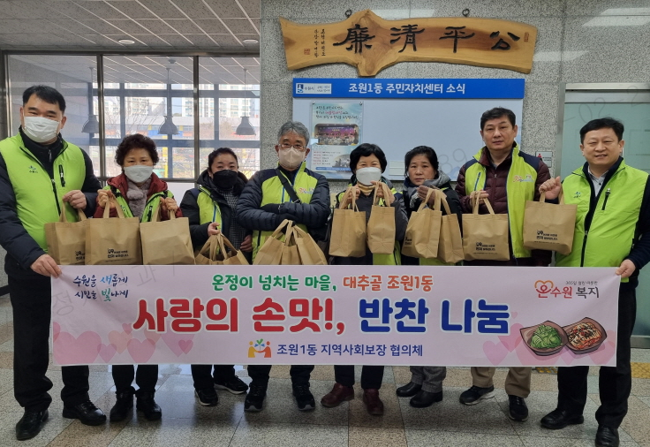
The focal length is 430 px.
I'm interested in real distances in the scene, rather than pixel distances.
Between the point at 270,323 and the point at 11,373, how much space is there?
7.61ft

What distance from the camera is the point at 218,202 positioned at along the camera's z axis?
2.60 metres

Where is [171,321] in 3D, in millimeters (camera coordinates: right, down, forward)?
(-781, 497, 2189)

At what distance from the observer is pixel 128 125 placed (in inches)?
265

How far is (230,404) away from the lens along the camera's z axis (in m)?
2.68

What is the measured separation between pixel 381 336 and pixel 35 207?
1899mm

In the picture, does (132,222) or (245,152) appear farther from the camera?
(245,152)

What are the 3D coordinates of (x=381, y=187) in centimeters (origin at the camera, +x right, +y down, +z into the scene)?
(30, -19, 227)

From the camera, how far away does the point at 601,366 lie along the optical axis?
7.24ft

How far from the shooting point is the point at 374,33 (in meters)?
3.56

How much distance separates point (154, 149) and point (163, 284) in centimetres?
79

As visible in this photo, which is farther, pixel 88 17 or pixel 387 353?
pixel 88 17

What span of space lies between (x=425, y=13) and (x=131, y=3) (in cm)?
332

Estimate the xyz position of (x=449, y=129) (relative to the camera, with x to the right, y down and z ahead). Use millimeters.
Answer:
(1064, -800, 3656)

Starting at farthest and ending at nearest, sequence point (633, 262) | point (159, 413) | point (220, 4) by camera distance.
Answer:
point (220, 4), point (159, 413), point (633, 262)

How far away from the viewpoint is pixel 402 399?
2.79m

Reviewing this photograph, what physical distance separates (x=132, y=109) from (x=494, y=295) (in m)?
6.35

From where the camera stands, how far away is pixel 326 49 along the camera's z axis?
3.59 m

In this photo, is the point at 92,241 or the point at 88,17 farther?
the point at 88,17

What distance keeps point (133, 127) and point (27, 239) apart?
517 cm

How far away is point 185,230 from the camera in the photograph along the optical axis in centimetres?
221

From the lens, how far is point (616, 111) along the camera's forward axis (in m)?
3.72

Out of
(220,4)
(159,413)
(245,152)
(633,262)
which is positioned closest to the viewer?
(633,262)
